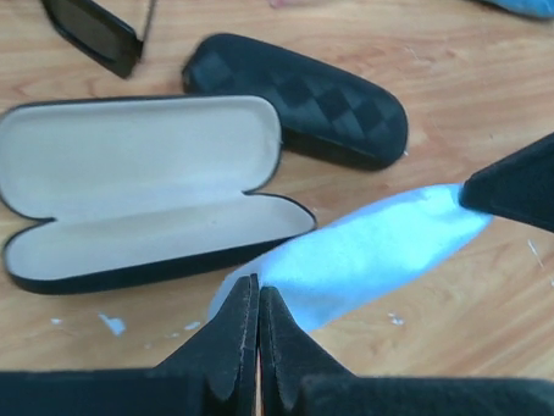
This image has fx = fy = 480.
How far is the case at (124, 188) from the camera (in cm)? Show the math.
Physical span ≈ 15.3 cm
Edges: (7, 206), (276, 165)
Span in pixels = √((276 - 7)² + (206 - 165)²) = 272 px
Depth = focal length × physical span / span in pixels = 480 × 15.3 / 272 = 27.0 cm
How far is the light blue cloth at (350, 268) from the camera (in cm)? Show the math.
Physical span ≈ 3.1 cm
Edges: (329, 226), (367, 301)
Span in pixels = √((367 - 329)² + (301 - 226)²) = 84 px
Depth = focal length × physical span / span in pixels = 480 × 3.1 / 84 = 17.7 cm
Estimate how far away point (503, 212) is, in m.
0.198
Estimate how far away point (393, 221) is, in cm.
18.8
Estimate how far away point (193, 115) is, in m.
0.268
